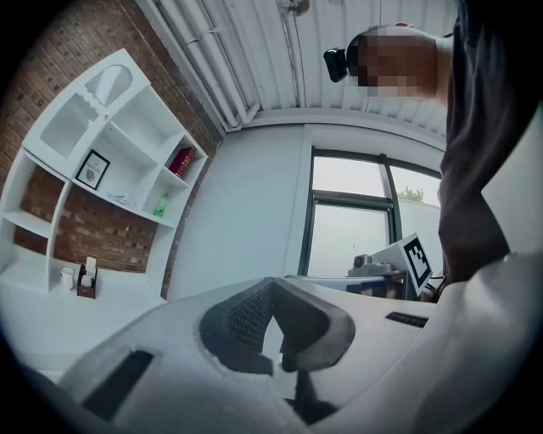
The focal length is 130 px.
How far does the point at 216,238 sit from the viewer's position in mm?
1044

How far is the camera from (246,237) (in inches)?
38.90

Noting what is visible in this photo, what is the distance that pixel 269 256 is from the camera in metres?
0.902

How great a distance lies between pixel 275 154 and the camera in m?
1.245

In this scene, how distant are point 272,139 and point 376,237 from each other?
1.521 metres

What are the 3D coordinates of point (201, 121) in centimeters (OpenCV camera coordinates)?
(-79.0, -105.3, 114.2)

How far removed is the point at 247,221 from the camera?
1037 millimetres

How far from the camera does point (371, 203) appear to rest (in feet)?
3.726

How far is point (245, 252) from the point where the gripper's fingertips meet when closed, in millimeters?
895

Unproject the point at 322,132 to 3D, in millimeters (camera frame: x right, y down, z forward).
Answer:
(591, -965, 1286)

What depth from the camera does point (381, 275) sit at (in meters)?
0.114

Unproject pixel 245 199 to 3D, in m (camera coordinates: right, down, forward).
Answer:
(-0.235, -0.139, 1.119)

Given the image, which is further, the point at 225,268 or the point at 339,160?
the point at 339,160

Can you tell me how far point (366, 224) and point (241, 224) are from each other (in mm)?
1202

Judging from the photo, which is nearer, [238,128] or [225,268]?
[225,268]

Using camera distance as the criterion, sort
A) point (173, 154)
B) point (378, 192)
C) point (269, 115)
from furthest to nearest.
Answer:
point (269, 115) → point (378, 192) → point (173, 154)

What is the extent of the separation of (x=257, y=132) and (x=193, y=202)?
3.775 ft

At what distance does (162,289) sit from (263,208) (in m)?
1.251

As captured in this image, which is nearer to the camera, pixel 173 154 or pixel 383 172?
pixel 173 154

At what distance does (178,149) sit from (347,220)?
5.536 feet

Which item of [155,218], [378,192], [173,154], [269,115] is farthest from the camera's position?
[269,115]

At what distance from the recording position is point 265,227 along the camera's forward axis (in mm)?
986

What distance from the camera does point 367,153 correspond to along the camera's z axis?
1375 mm

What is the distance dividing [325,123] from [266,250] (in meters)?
1.547

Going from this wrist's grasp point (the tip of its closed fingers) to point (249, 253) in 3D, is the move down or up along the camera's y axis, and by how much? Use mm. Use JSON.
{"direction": "down", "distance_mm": 239}

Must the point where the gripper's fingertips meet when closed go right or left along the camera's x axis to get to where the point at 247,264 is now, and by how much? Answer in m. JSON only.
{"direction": "left", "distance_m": 0.193}

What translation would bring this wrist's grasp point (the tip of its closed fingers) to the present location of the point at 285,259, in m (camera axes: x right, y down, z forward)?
(0.086, 0.260, 0.759)
